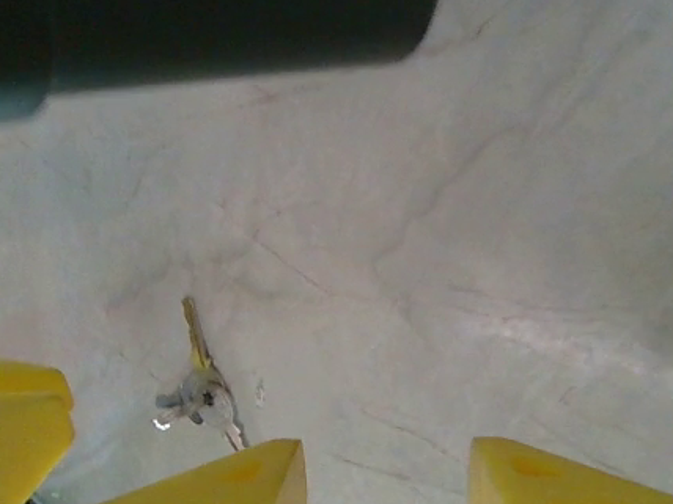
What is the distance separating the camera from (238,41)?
0.08 metres

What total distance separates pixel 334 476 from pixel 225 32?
13.5 cm

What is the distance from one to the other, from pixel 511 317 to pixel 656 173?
40 mm

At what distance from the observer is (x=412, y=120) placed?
0.12 metres

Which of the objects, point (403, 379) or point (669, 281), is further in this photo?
point (403, 379)

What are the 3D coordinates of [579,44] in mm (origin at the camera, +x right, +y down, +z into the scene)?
(39, -34, 97)

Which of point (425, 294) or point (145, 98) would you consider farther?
point (145, 98)

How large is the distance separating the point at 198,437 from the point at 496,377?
0.14m

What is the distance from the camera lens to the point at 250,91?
15.6cm

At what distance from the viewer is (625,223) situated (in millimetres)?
100

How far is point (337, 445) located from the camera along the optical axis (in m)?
0.17

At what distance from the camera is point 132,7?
7.0cm

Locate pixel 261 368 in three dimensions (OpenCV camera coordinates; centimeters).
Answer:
(-2.2, 3.5, 18.8)

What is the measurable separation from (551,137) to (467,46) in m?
0.02

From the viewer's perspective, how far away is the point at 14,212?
0.974ft

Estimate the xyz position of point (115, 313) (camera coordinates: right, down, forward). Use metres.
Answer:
(-0.087, 0.024, 0.249)

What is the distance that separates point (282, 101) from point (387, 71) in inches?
1.32

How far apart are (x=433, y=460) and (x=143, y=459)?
0.17 m

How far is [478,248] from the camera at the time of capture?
122 mm

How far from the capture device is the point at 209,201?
182 millimetres

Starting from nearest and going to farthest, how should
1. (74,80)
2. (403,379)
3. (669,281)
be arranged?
(74,80) < (669,281) < (403,379)

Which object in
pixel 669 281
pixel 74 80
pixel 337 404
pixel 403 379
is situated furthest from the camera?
pixel 337 404

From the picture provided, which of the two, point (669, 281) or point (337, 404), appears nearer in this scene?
point (669, 281)
